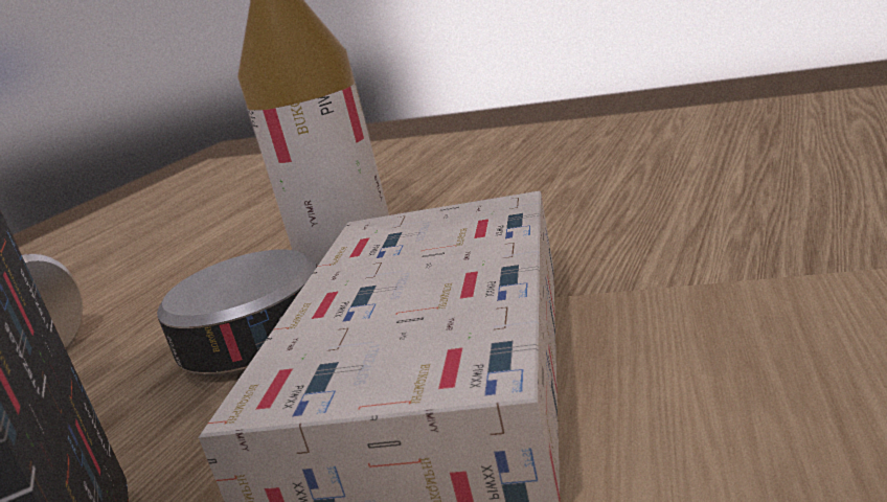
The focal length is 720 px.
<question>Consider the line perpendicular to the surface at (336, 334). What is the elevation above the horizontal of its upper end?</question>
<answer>90 degrees</answer>
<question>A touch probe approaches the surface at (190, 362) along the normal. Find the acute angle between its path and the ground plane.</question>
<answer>0 degrees</answer>
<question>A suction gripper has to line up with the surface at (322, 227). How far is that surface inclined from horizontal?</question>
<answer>90 degrees</answer>
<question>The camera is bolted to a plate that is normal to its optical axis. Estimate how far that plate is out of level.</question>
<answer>69 degrees</answer>
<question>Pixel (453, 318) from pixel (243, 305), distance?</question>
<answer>13.0 cm</answer>
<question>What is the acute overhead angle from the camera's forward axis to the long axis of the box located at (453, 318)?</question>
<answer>12 degrees</answer>
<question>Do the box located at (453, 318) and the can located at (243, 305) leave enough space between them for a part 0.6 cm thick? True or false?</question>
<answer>true</answer>
